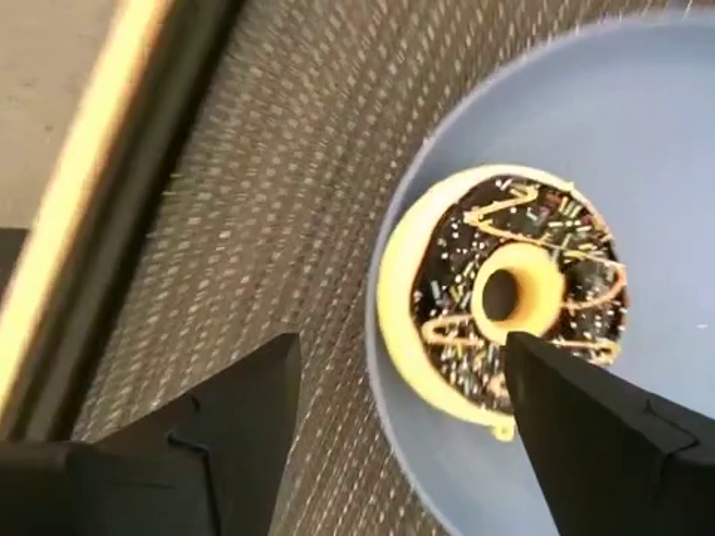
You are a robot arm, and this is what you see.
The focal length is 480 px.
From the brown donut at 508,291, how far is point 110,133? 0.149 m
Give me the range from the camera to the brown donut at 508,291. 0.151 m
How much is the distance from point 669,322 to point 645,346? 0.012 m
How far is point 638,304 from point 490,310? 0.059 m
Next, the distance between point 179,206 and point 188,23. 0.067 m
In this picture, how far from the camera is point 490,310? 0.153 m
